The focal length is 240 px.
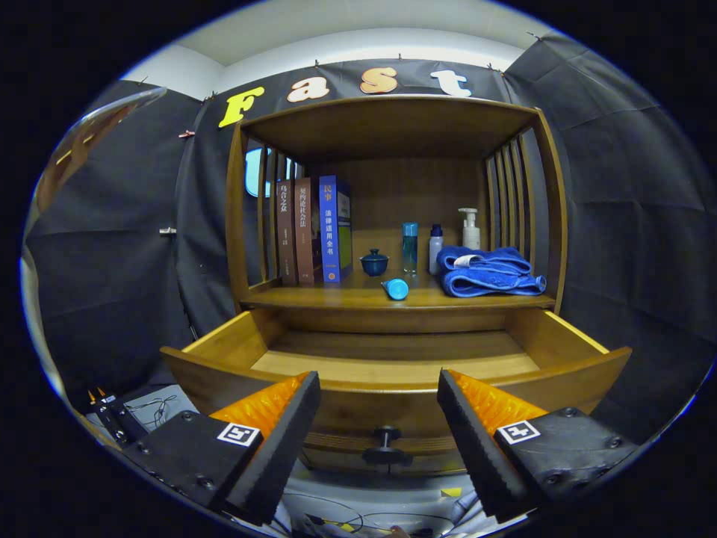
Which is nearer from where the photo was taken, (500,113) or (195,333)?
(500,113)

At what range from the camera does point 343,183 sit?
0.571 m

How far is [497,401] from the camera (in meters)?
0.085

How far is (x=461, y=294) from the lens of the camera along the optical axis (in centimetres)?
36.1

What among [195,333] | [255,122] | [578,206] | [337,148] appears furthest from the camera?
[195,333]

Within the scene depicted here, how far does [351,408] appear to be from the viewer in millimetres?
155

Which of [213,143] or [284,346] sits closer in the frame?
[284,346]

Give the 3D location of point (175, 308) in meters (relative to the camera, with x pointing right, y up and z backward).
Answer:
(-0.970, -0.217, -0.998)

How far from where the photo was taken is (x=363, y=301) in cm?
37.6

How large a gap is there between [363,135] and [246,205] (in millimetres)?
710

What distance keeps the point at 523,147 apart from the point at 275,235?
57.6cm

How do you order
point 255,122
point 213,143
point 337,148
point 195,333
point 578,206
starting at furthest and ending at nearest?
point 195,333
point 213,143
point 578,206
point 337,148
point 255,122

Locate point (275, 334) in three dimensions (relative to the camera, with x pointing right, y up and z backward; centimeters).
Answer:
(-17.0, -14.9, -46.1)

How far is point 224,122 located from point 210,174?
14.69 inches

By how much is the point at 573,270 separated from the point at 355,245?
33.27 inches

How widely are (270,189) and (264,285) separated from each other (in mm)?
242

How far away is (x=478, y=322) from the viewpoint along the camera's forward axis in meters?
0.443

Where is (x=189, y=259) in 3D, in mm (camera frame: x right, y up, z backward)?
(-874, 65, -1038)

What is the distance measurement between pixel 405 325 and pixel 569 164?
0.983m

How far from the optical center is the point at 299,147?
0.509 metres

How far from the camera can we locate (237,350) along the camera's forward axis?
1.095 ft

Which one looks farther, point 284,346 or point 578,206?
point 578,206

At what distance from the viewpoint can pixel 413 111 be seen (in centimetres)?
34.3
